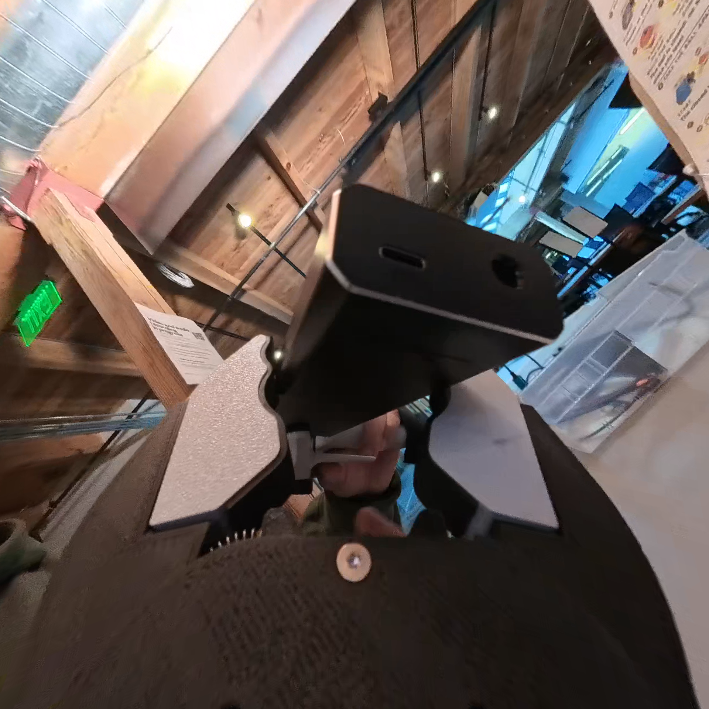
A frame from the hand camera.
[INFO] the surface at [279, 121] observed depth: 2.60 m
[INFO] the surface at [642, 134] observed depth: 4.77 m
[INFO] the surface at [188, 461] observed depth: 0.07 m
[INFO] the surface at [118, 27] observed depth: 1.13 m
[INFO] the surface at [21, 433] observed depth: 2.37 m
